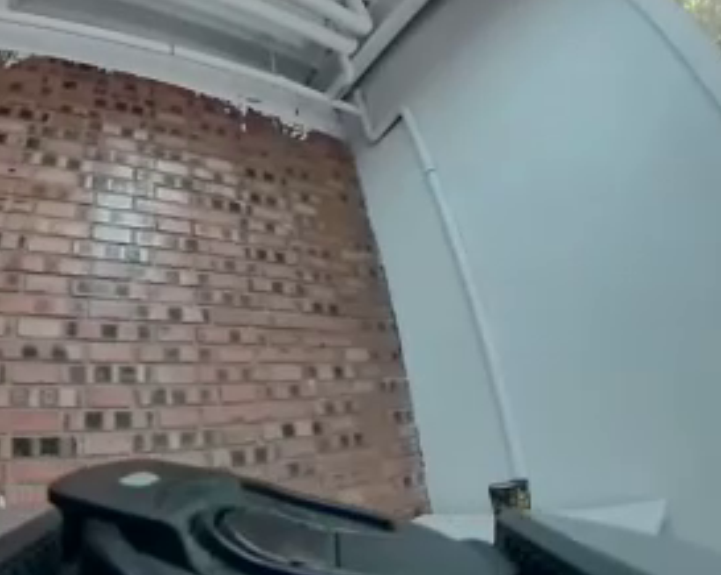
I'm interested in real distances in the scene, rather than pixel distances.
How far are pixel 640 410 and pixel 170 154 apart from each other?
1622 mm

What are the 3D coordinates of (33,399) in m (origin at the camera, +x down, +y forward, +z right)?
(0.257, 0.719, -0.761)

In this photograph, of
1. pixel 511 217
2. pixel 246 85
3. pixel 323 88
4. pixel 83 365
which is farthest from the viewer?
pixel 323 88

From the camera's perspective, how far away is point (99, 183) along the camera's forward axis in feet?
3.43

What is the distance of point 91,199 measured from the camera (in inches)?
39.76

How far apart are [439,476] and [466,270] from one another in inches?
29.25

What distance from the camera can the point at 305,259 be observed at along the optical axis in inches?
57.30

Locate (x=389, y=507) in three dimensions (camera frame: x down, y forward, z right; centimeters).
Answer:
(75.0, 126.0, 11.9)

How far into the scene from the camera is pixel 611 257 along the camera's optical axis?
1.04 metres

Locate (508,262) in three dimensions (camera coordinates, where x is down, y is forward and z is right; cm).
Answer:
(-8.4, 129.3, 48.0)

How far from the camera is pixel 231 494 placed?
0.292 ft

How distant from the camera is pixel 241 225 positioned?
4.371 ft

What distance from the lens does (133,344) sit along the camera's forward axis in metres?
0.94

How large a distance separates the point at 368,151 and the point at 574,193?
3.288ft

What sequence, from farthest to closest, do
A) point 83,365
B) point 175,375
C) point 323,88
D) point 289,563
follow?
point 323,88
point 175,375
point 83,365
point 289,563

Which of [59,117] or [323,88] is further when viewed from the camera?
[323,88]

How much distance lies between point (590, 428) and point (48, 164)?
1748 mm

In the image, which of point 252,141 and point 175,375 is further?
point 252,141

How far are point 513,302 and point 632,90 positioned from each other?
0.71 metres

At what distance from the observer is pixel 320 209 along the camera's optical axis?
5.320ft

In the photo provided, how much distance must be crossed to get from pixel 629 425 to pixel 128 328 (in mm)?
1358

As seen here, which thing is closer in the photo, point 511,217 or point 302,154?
point 511,217

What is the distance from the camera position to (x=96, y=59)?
121.7 cm
